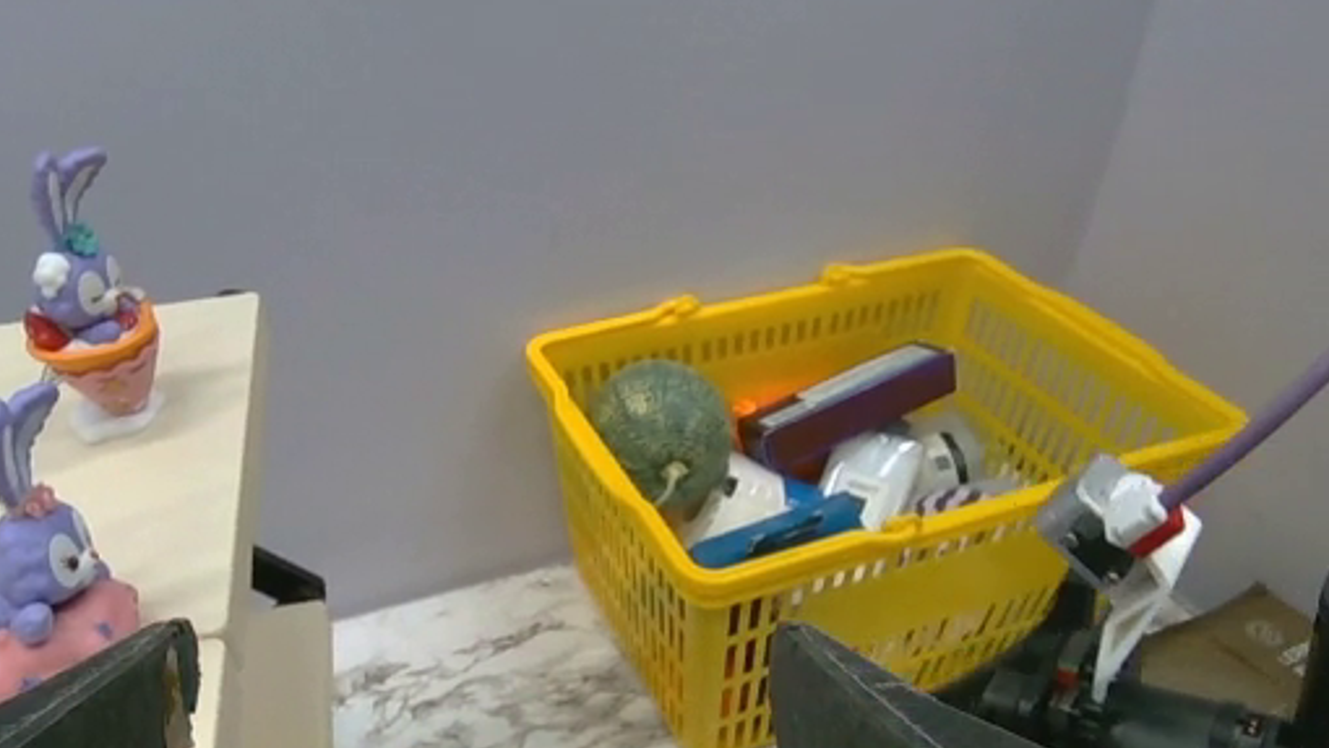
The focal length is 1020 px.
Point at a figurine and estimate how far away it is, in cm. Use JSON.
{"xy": [89, 324], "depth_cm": 38.8}
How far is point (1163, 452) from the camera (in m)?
0.69
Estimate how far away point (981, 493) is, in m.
0.87
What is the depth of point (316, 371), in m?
0.79
